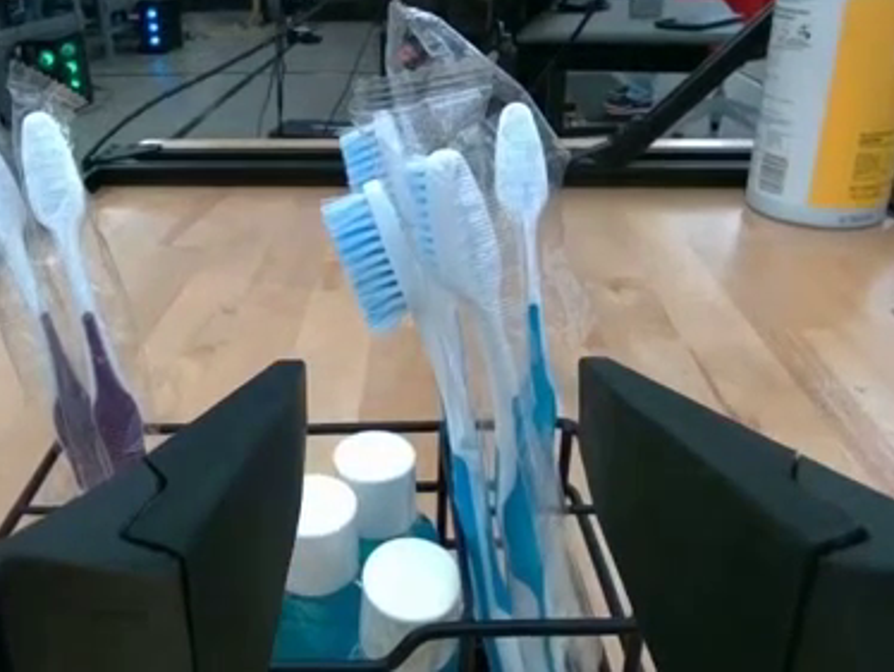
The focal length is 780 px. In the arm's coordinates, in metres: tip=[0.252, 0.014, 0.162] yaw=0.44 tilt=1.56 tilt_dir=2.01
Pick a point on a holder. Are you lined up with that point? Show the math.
Holder: pixel (472, 632)
Where the gripper would land if lowered vertically: below the image
Error right in the image ~ 0.009 m
Error up in the image ~ 0.027 m
Image right, in the arm's axes = (cos(yaw), sin(yaw)) = (cos(0.44), sin(0.44)) = (0.905, 0.426)
Image up, in the arm's axes = (-sin(yaw), cos(yaw)) = (-0.426, 0.905)
Move = error right * image right + error up * image up = 0.009 * (0.905, 0.426) + 0.027 * (-0.426, 0.905) = (-0.003, 0.028) m
Goal = tip + move = (0.252, 0.014) + (-0.003, 0.028) = (0.249, 0.042) m
Distance to move = sqrt((-0.003)**2 + 0.028**2) = 0.028 m
Lined up (within 0.02 m)? 0.028 >= 0.02, so no
